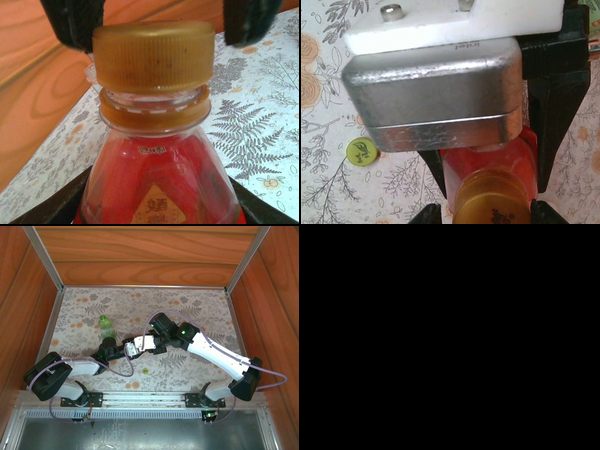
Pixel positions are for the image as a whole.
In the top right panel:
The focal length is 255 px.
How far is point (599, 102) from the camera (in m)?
0.393
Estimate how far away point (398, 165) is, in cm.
28.3
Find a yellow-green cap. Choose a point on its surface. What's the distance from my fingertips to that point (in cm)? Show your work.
Where the fingertips would meet: pixel (485, 213), depth ≈ 9.6 cm
Yellow-green cap: pixel (361, 151), depth ≈ 26.0 cm
Ahead = object depth − fingertip depth = 26.0 − 9.6 = 16.4 cm
Right of the fingertips ≈ -12.4 cm
Down from the fingertips ≈ -0.9 cm
Total distance = √(ahead² + right² + down²) = √(16.4² + (-12.4)² + (-0.9)²) = 20.6 cm
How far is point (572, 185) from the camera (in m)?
0.372
